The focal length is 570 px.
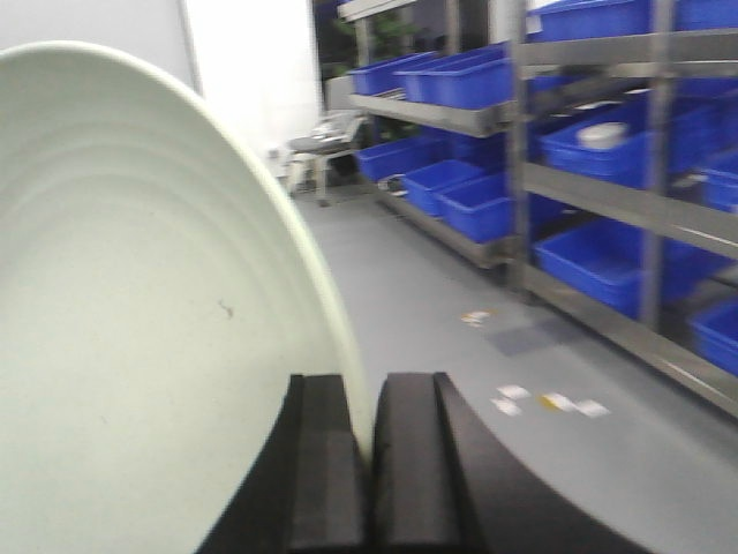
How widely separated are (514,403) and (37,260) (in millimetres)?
1683

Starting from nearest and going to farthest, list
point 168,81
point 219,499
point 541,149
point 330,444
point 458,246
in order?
point 330,444
point 168,81
point 219,499
point 541,149
point 458,246

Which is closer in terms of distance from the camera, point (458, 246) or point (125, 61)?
point (125, 61)

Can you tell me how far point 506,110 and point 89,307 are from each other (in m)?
2.292

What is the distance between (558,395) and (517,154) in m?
0.921

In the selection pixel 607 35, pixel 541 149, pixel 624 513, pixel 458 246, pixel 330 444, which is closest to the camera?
pixel 330 444

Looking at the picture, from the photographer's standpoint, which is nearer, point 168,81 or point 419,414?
point 419,414

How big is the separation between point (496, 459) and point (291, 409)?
3.7 centimetres

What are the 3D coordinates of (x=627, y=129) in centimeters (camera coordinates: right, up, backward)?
(89.5, 44.3, -197.9)

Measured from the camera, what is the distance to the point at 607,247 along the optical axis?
2.168m

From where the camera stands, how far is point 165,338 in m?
0.161

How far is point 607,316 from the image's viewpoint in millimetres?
1872

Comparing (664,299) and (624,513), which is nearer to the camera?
(624,513)

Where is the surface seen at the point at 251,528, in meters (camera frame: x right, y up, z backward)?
(-0.015, -0.034, -0.073)

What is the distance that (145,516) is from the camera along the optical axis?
164 millimetres

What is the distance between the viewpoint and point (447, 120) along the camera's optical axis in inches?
98.19

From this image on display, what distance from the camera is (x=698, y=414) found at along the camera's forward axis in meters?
1.542

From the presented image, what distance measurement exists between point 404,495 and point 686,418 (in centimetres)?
173.3

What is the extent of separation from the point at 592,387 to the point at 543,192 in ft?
2.335

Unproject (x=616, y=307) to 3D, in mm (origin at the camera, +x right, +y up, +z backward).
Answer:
(788, -157, -1821)

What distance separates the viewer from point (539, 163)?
6.965 feet

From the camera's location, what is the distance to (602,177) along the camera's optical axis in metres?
1.797

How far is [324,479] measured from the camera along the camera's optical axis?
83 mm
